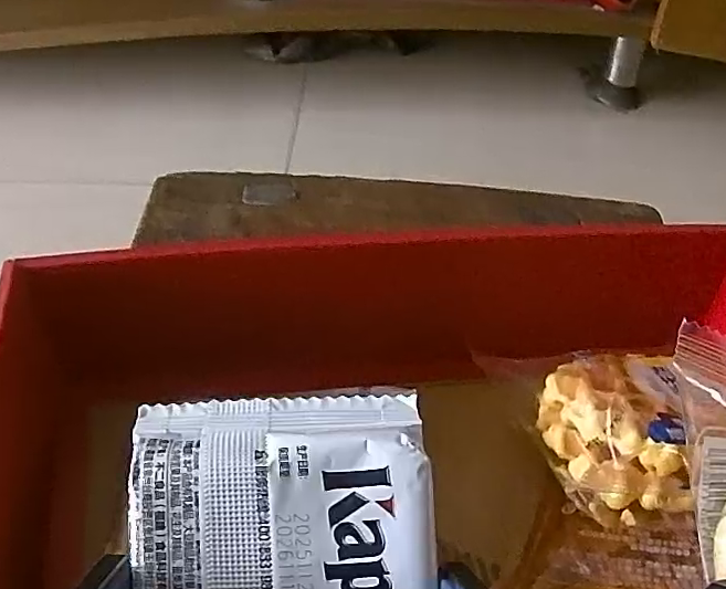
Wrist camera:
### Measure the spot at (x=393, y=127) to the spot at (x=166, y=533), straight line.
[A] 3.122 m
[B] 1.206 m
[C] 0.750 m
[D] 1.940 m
C

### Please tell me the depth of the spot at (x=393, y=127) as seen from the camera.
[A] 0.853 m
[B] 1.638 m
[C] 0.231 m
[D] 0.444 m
A

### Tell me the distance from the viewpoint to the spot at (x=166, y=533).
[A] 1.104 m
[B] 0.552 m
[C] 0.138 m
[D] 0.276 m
C

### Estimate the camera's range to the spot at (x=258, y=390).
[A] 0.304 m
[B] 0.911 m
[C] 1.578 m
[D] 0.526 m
A

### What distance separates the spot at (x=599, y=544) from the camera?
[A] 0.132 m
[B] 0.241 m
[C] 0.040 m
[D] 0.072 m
B

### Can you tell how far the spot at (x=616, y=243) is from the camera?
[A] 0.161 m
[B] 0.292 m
B

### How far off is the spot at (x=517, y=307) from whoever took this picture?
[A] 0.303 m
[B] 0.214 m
A

